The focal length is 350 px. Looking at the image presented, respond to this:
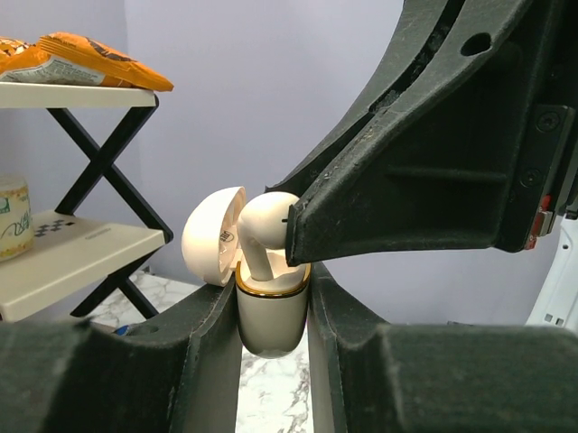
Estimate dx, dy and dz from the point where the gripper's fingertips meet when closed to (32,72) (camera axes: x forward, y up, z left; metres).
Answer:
(0.223, 0.177, 0.270)

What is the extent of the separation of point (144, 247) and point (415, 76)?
0.467m

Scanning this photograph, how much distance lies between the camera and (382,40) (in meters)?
0.615

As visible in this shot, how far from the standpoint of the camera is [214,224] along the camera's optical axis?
10.0 centimetres

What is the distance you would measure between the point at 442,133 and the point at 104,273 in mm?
437

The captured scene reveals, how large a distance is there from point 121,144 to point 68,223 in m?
0.169

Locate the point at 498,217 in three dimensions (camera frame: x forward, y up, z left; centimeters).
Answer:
(12.1, 0.1, -7.2)

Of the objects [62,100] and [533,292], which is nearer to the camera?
[62,100]

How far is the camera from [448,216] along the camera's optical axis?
124 millimetres

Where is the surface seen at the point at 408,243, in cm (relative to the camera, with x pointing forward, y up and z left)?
(11.1, -0.7, -3.7)

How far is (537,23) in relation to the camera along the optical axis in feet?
0.347

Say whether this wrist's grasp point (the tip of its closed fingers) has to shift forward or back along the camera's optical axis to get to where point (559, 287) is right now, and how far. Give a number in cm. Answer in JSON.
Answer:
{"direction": "forward", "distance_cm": 24.2}

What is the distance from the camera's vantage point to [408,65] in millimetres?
114

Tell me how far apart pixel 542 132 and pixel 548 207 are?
1.06 inches

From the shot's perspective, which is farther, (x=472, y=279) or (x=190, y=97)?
(x=190, y=97)

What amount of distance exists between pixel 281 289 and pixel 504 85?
0.319 feet

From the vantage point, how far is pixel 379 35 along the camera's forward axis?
61.5 centimetres

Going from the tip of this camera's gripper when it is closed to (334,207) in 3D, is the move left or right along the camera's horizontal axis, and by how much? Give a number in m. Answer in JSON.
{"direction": "right", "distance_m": 0.018}

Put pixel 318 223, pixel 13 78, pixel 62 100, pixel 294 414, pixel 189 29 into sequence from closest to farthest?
1. pixel 318 223
2. pixel 62 100
3. pixel 13 78
4. pixel 294 414
5. pixel 189 29

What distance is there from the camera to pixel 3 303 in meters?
0.335

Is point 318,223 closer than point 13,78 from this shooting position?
Yes

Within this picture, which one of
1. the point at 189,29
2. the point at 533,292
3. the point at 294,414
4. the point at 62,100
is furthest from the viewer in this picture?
the point at 189,29

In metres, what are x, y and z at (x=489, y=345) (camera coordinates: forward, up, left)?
(0.032, -0.012, -0.018)

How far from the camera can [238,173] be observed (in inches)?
30.49

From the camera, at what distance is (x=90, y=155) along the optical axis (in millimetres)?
556

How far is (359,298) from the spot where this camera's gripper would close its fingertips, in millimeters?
662

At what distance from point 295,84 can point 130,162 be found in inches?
17.05
